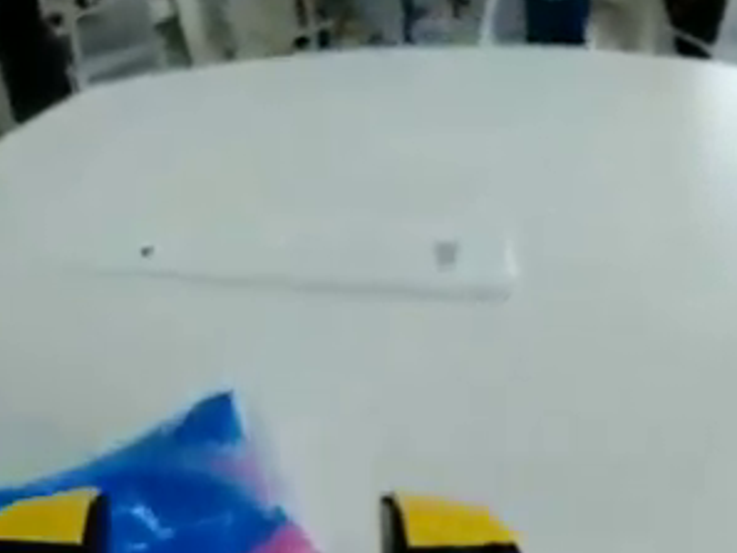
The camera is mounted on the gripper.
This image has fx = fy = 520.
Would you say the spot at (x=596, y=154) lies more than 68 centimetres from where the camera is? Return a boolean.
false
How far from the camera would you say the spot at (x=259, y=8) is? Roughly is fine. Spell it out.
three hundred nine centimetres
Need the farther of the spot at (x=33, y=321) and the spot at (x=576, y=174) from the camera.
the spot at (x=576, y=174)
